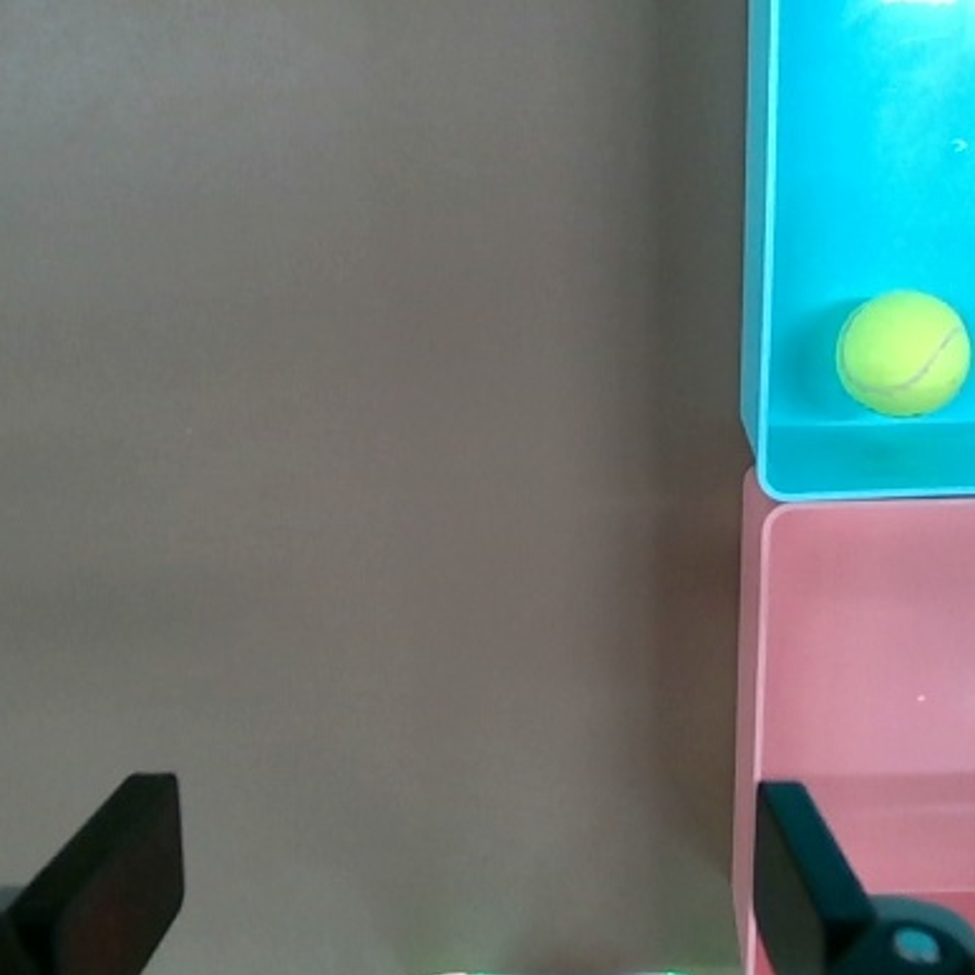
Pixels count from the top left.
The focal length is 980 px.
The TCP must translate sideways to align with the ball, by 19.4 cm to the right.
Depth-wise, along the approach, the ball lies in front of the fingers by 33.3 cm.
